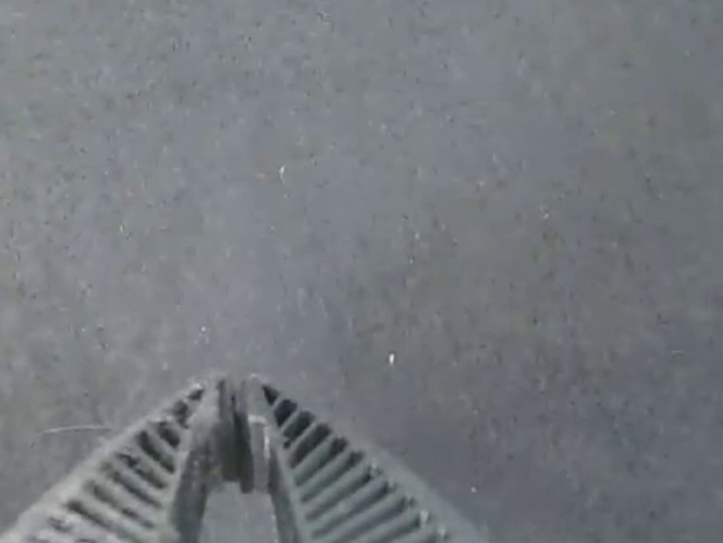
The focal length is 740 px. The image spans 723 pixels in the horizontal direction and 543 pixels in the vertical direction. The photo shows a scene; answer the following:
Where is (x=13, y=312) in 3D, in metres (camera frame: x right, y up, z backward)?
(-0.078, -0.009, -0.160)

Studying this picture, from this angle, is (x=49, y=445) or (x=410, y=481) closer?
(x=410, y=481)

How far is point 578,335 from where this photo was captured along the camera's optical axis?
0.156 m

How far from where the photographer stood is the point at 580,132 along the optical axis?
0.538 ft

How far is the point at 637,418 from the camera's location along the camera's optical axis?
0.153m

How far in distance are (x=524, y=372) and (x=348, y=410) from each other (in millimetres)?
37

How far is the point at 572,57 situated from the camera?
167 mm

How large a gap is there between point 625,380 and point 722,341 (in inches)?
0.80

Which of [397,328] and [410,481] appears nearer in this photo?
[410,481]

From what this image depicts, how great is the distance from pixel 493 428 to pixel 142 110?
4.11 inches

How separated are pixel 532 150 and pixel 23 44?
0.120m

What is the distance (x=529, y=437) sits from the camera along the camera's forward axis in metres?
0.153

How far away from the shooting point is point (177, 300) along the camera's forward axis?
0.525 ft

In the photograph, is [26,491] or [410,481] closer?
[410,481]

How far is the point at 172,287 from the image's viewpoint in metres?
0.160

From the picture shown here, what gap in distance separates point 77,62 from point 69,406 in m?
0.080

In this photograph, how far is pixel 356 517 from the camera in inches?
3.68

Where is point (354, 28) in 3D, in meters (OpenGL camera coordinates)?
(-0.002, 0.055, -0.170)

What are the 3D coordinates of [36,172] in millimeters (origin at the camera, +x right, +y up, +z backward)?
(-75, 23, -166)

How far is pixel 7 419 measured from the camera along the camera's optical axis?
15.6cm

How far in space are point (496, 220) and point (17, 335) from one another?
0.108 m
